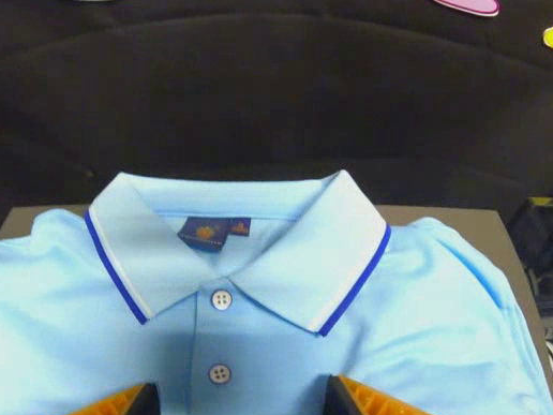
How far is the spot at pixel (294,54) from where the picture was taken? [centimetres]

55.4cm.

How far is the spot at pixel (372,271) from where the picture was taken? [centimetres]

17.0cm.

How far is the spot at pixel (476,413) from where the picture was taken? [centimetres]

11.0cm.

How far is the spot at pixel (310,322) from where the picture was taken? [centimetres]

14.8cm.

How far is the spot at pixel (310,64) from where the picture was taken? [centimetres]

57.3cm.

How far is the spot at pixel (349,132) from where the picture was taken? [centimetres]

69.1cm.

